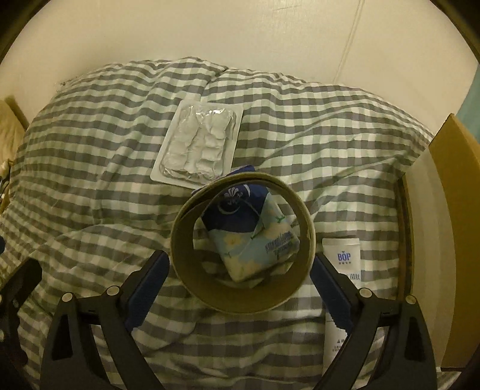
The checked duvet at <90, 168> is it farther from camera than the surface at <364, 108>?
No.

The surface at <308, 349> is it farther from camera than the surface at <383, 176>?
No.

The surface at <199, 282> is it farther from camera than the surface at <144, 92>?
No.

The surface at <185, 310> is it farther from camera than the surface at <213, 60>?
No.

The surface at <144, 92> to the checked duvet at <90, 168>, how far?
Approximately 0.100 m.

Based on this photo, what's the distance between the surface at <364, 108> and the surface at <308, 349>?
Around 0.234 m.

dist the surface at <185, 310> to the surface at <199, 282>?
My estimate is 0.024 m.

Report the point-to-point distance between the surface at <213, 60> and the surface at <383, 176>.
0.260 m or so.

